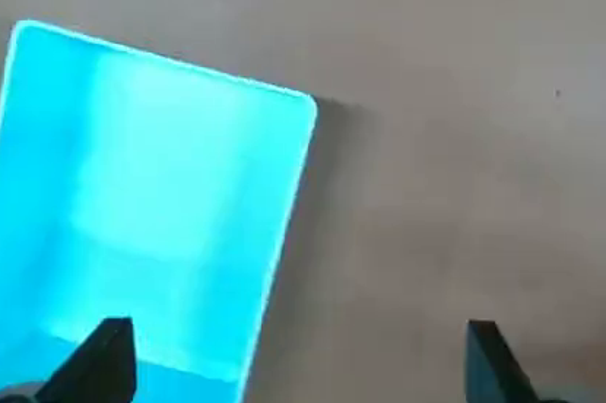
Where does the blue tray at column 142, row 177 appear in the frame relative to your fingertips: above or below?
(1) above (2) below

(1)

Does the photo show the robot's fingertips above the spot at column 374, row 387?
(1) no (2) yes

(2)

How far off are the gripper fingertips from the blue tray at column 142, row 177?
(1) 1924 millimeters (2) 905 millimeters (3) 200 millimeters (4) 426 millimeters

(4)

